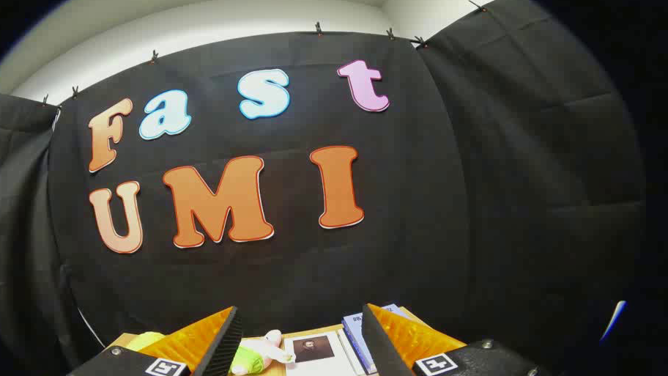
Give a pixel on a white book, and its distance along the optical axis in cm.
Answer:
(317,363), 42.2 cm

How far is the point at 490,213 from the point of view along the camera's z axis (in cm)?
80.6

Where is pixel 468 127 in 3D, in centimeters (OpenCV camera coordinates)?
(57.7, -30.2, 88.1)

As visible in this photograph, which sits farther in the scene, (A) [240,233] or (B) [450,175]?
(B) [450,175]

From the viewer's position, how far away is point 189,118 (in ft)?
2.416

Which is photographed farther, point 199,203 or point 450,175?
point 450,175

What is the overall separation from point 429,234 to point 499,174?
15.57 inches

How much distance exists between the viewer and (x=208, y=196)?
717 millimetres

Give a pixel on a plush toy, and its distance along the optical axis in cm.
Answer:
(258, 355), 39.7 cm

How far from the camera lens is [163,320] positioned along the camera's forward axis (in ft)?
1.991

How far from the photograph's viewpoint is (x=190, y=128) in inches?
28.86

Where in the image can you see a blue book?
(359,343)

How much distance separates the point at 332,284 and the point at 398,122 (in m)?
0.746

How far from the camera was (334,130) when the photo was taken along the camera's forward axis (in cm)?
84.4

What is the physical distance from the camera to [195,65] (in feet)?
2.500

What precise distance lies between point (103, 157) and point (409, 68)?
4.606ft

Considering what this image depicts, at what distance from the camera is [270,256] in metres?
0.740

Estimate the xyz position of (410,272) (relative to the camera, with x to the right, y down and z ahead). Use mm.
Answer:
(301, 356, 832)

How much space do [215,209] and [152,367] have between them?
29.50 inches
